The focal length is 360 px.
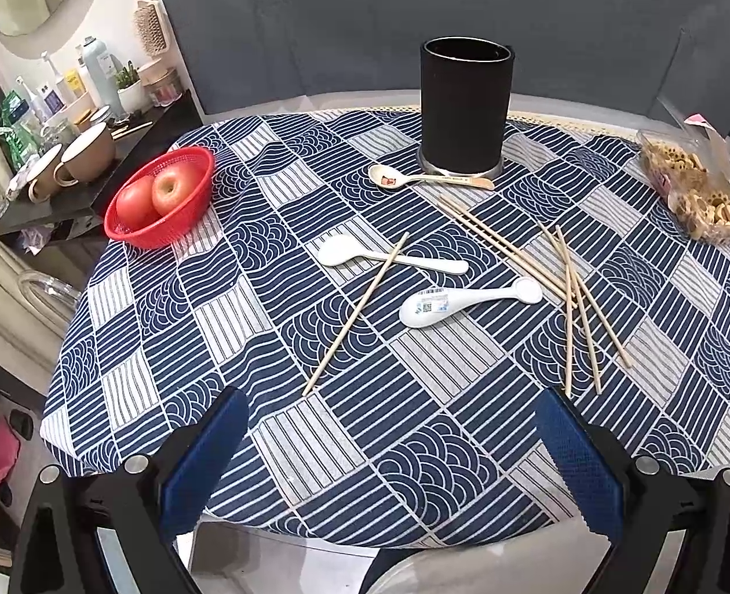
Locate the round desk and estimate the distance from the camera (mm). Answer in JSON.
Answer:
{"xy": [119, 376], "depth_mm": 299}

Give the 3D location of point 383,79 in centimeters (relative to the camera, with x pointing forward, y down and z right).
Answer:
(54.3, -37.9, 2.7)

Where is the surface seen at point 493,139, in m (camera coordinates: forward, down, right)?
(0.361, -0.180, 0.144)

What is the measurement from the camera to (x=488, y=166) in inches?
15.43

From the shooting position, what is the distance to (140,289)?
1.190 feet

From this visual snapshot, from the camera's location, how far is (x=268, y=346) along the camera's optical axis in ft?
1.00

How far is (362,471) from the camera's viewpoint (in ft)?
0.79

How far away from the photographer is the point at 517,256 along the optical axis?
0.34 meters

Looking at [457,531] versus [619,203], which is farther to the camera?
[619,203]

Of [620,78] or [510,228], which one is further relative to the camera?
[620,78]

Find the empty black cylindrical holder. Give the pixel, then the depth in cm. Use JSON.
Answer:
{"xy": [464, 107], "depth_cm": 33.4}

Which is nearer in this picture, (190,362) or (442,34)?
(190,362)

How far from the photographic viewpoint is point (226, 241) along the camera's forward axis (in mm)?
388

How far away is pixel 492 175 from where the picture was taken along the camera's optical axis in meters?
0.40

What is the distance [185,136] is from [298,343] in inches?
20.15

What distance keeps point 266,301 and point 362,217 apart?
0.14 meters

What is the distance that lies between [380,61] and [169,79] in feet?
1.32

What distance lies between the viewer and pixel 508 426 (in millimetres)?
245

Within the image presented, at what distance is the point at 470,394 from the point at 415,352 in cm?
5.7
